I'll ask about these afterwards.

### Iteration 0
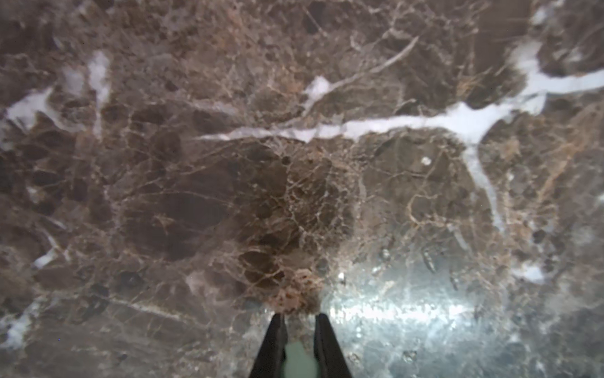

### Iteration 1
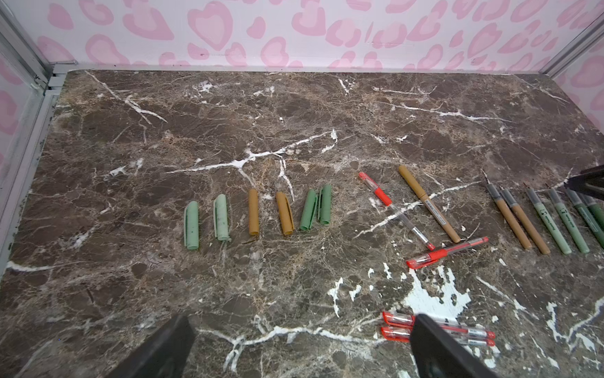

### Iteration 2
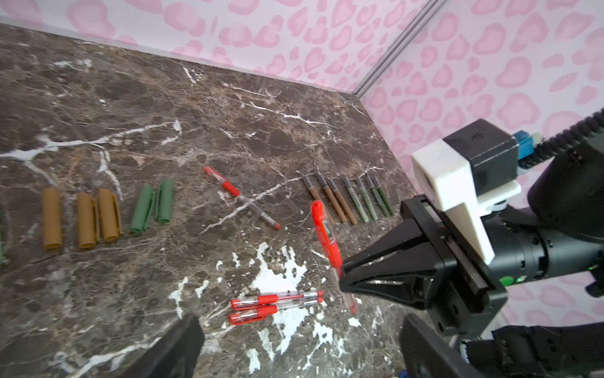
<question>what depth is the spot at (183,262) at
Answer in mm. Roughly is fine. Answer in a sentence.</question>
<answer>Looking through the camera, the spot at (183,262) is about 288 mm away.</answer>
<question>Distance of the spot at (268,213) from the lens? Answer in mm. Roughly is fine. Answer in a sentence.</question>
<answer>The spot at (268,213) is at a depth of 398 mm.</answer>
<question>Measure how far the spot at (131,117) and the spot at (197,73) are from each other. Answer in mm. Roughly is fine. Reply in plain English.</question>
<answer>Straight-line distance, the spot at (131,117) to the spot at (197,73): 174 mm.</answer>
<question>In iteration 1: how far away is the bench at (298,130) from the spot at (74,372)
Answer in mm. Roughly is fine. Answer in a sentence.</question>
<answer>The real-world distance between the spot at (74,372) and the bench at (298,130) is approximately 385 mm.</answer>
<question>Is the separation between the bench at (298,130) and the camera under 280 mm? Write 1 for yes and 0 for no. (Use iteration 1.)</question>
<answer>0</answer>
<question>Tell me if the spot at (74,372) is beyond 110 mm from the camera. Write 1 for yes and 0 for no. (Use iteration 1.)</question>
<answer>1</answer>
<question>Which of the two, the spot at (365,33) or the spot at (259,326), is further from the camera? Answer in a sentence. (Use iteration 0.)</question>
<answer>Depth comparison of the spot at (365,33) and the spot at (259,326): the farther is the spot at (259,326).</answer>
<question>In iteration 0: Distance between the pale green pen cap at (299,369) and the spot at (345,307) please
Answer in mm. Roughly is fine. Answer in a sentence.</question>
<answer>Measured point to point, the pale green pen cap at (299,369) and the spot at (345,307) are 32 mm apart.</answer>
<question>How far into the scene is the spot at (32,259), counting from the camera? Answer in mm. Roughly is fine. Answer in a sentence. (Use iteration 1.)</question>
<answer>The distance from the camera to the spot at (32,259) is 252 mm.</answer>
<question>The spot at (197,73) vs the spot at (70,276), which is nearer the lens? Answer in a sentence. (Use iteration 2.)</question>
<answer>The nearer to the camera, of the spot at (197,73) and the spot at (70,276), is the spot at (70,276).</answer>
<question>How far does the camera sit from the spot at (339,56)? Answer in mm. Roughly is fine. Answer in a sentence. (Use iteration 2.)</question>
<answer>From the lens, the spot at (339,56) is about 721 mm away.</answer>
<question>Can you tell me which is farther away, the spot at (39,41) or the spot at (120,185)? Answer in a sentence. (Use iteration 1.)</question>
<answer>Between the spot at (39,41) and the spot at (120,185), the greater distance from the camera belongs to the spot at (39,41).</answer>
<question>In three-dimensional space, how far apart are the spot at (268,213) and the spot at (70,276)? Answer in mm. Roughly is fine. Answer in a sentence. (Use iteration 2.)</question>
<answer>The estimated distance from the spot at (70,276) to the spot at (268,213) is 247 mm.</answer>
